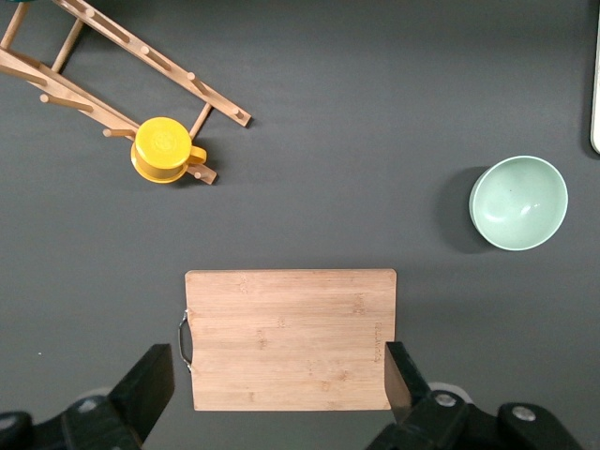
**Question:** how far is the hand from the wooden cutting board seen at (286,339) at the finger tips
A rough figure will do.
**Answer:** 44 cm

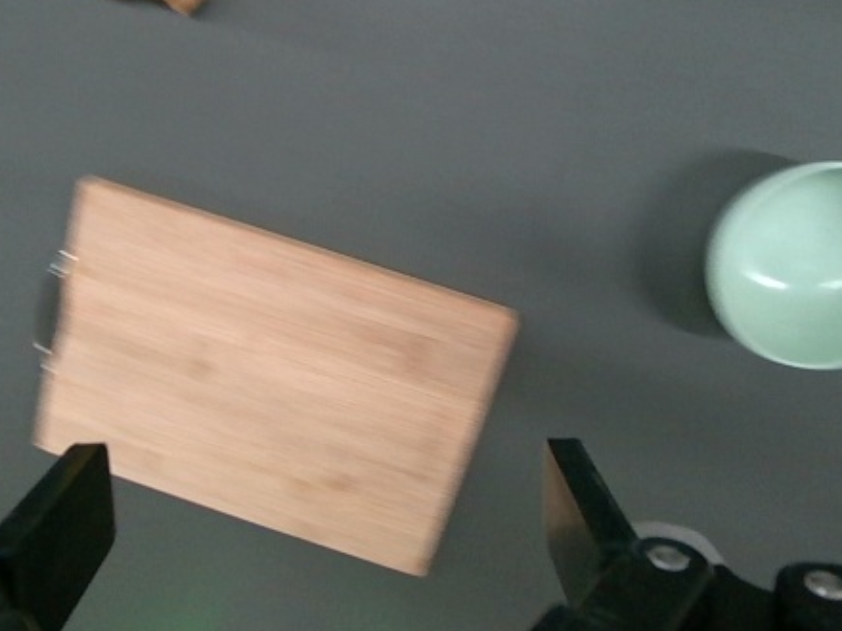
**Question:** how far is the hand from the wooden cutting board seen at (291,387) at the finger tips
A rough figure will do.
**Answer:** 41 cm

